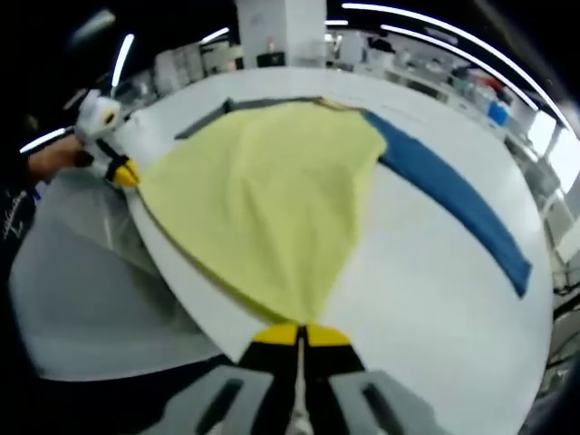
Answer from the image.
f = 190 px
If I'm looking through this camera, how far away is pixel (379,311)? about 0.126 metres
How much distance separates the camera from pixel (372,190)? about 0.196 metres
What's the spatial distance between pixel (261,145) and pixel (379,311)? about 0.255 metres
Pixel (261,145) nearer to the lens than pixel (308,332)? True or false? false
